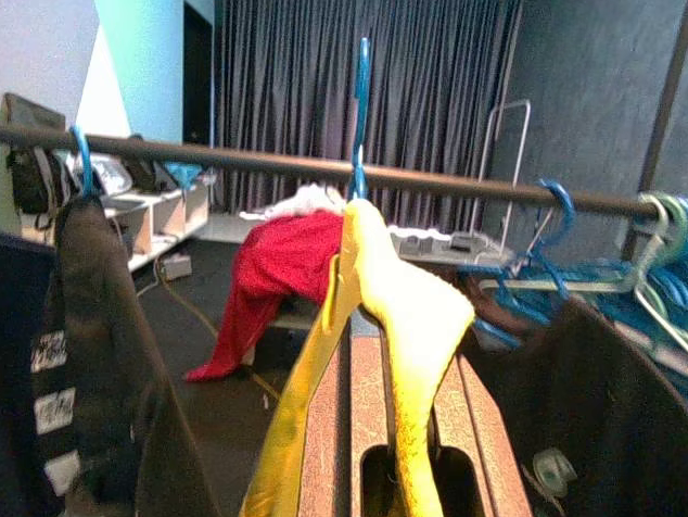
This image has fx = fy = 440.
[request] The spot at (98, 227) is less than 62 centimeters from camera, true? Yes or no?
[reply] yes
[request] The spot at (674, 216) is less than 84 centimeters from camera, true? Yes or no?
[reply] yes
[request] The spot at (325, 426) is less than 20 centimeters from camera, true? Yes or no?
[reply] yes
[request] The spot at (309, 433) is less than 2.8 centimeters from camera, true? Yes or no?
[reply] no
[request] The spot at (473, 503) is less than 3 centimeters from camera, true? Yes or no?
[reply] no
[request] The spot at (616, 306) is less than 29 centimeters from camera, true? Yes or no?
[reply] no
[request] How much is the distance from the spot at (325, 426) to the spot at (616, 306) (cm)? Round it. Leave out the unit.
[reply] 43
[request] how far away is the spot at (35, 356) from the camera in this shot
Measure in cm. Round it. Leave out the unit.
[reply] 37
